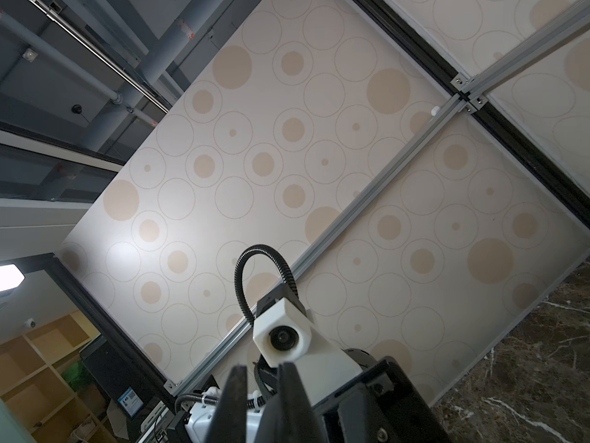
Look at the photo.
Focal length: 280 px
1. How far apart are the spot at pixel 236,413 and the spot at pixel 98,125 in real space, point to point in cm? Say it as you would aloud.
Two hundred seventy-nine centimetres
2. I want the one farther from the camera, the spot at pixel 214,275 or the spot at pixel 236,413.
The spot at pixel 214,275
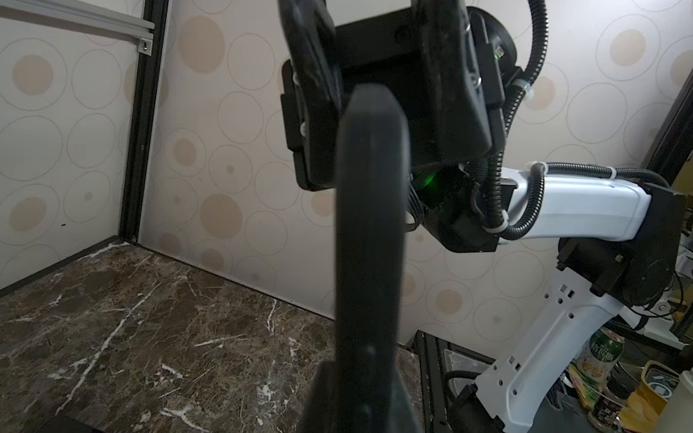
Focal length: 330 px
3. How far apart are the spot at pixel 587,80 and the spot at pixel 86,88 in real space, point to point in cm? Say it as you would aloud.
Ninety-two centimetres
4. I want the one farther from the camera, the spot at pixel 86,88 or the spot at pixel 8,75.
The spot at pixel 86,88
